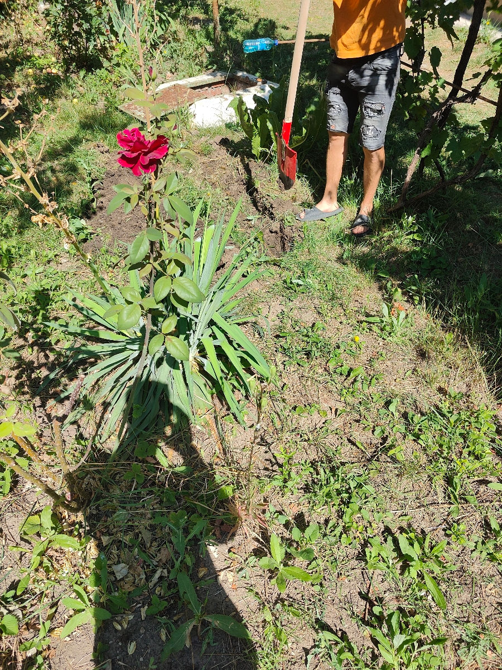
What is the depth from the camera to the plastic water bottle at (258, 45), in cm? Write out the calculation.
Edge pixels: (242, 46), (278, 43)
Real size parallel to the image plane: about 34.0 cm
Apparent size = sqrt((278 - 242)^2 + (46 - 43)^2) = 36 px
Focal length: about 440 px
Depth = focal length * real size / apparent size = 440 * 34.0 / 36 = 415.6 cm
